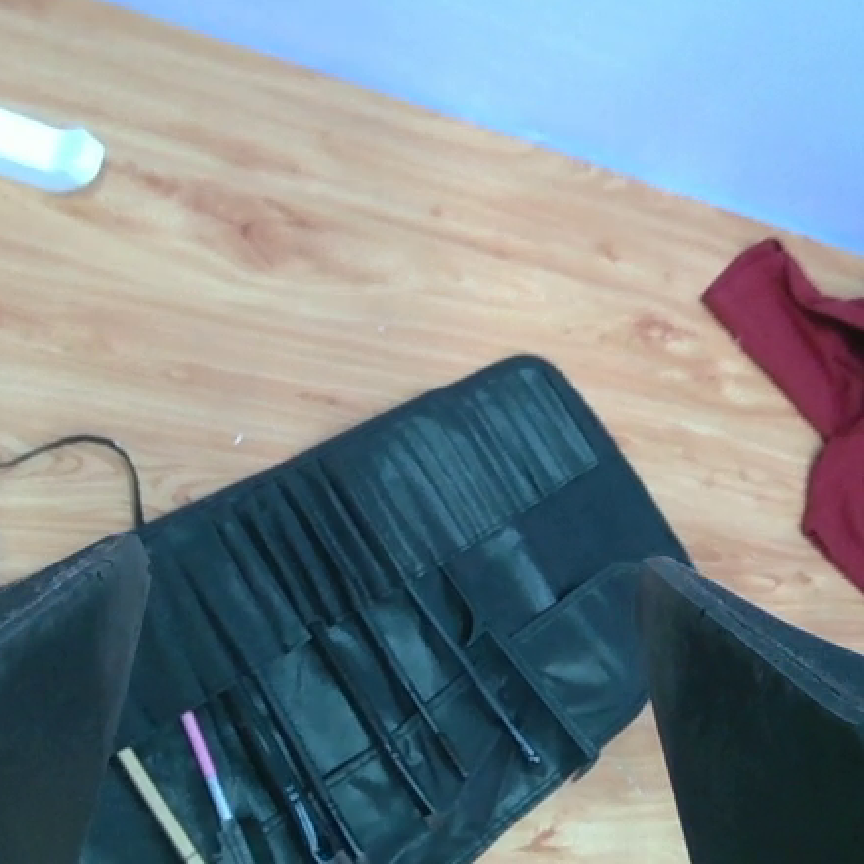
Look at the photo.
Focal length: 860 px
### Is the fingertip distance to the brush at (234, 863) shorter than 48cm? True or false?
true

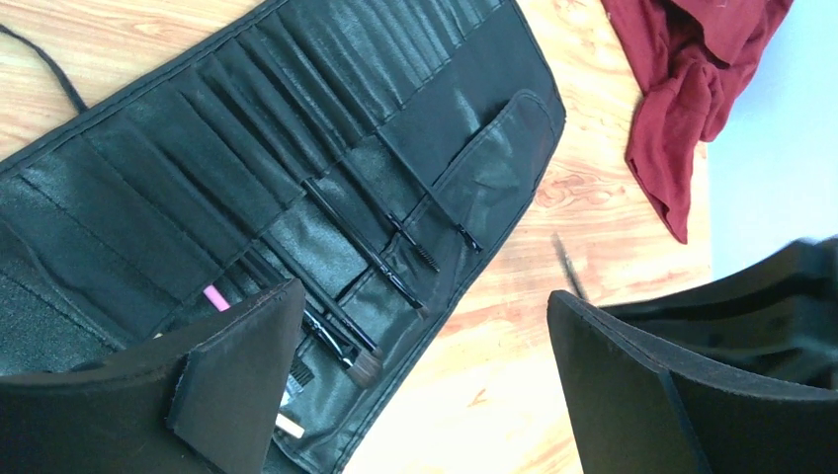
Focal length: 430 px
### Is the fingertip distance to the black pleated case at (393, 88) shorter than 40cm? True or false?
true

